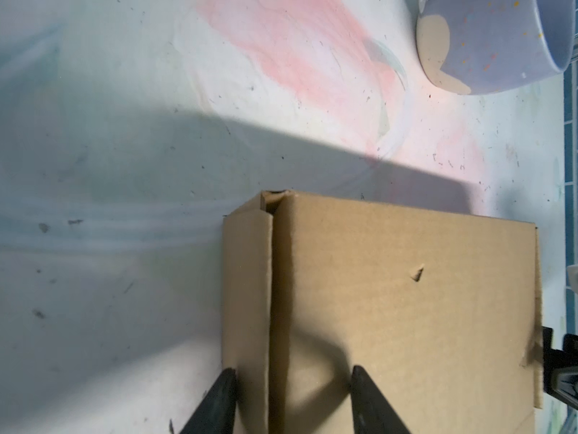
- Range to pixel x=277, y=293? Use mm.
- I'd say 82 millimeters.
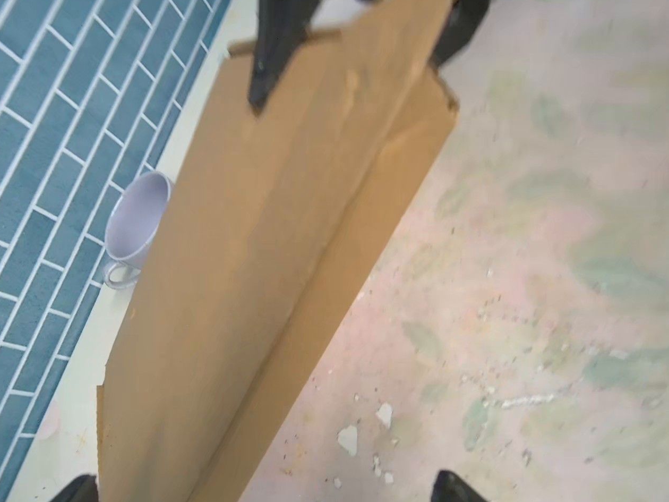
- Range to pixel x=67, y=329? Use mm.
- I'd say 499 millimeters.
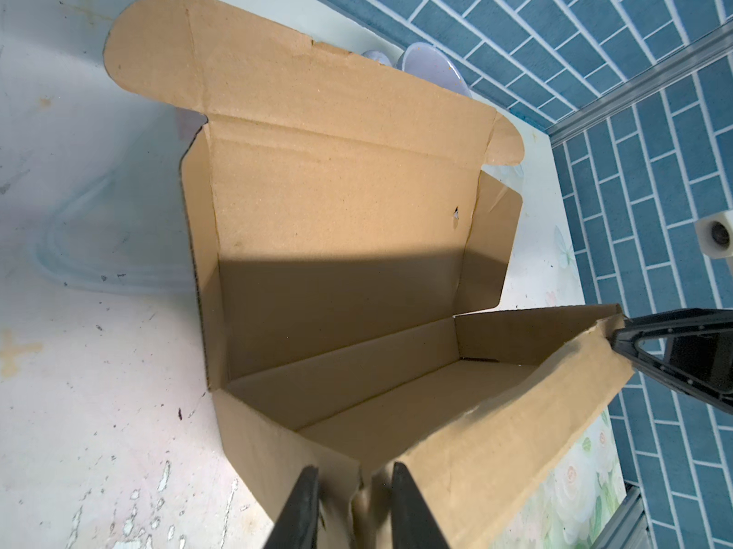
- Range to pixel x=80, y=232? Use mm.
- I'd say 185 millimeters.
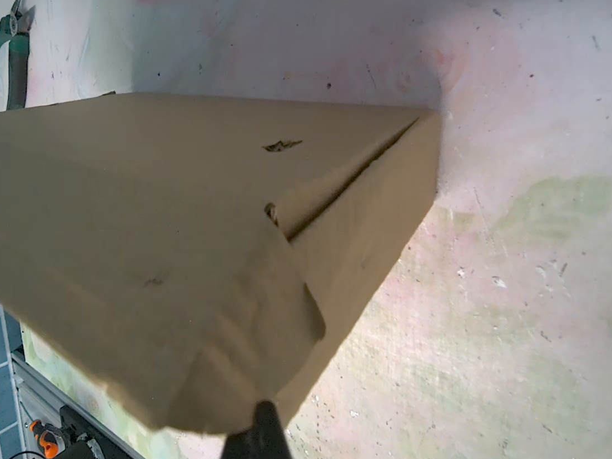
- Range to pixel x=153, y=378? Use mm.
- I'd say 73 millimeters.
